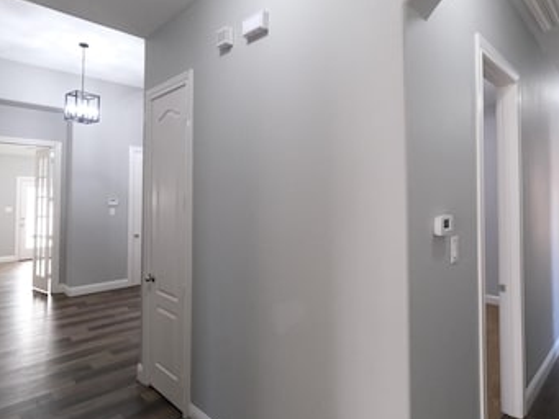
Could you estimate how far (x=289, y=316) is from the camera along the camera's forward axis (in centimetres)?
179

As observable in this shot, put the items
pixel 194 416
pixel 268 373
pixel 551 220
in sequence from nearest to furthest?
pixel 268 373
pixel 194 416
pixel 551 220

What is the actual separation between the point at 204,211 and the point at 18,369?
2300mm

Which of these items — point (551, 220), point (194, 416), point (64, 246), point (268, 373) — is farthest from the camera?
point (64, 246)

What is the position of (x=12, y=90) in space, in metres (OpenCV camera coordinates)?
(-3.28, -1.48, 4.61)

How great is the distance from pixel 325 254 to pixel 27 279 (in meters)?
7.01

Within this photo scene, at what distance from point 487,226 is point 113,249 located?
5528mm

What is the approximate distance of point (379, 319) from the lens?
4.72 ft

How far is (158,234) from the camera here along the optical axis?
277 centimetres

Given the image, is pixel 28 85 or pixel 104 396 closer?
pixel 104 396

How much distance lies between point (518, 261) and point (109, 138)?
5427mm

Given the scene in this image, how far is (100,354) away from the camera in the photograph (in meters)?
3.54

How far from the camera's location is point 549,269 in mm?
3292

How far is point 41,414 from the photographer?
2.58 metres

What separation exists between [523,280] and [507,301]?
0.61ft

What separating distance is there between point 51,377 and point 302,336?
8.04 feet

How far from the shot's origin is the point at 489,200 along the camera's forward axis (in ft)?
17.7

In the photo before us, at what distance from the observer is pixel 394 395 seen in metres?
1.41

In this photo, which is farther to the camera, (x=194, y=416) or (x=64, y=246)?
(x=64, y=246)

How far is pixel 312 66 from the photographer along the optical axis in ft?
5.42

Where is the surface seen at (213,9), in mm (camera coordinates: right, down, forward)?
(-399, -1242, 2248)

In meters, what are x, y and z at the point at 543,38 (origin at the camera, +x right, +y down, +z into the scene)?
(2.21, -1.44, 3.02)

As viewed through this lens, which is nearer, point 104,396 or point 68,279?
point 104,396
